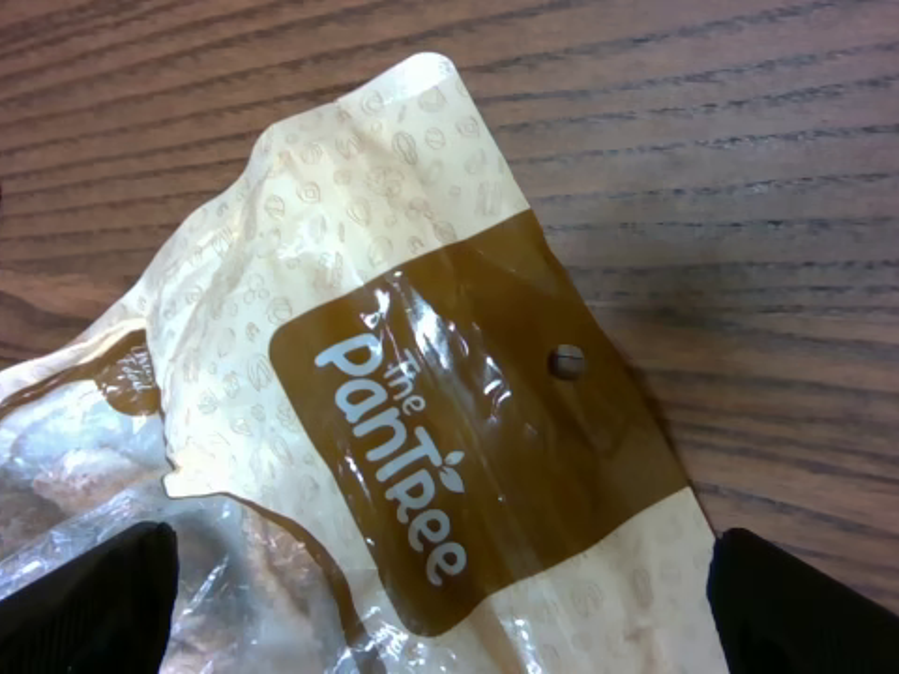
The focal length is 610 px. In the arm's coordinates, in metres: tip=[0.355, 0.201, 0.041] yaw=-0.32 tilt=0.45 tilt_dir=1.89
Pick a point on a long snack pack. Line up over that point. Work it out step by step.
Long snack pack: at (426, 485)
Spot straight below the gripper: (486, 497)
Gap right in the image ≈ -0.012 m
Gap up in the image ≈ 0.002 m
Image right, in the arm's axes = (cos(yaw), sin(yaw)) = (cos(-0.32), sin(-0.32)) = (0.949, -0.315)
Image up, in the arm's axes = (-sin(yaw), cos(yaw)) = (0.315, 0.949)
Move = gap right · image right + gap up · image up = -0.012 · (0.949, -0.315) + 0.002 · (0.315, 0.949) = (-0.011, 0.006) m
Goal = tip + move = (0.355, 0.201) + (-0.011, 0.006) = (0.344, 0.207) m
Distance to move = √((-0.011)² + 0.006²) = 0.013 m
Lined up before the move (within 0.02 m)? 0.013 < 0.02, so yes
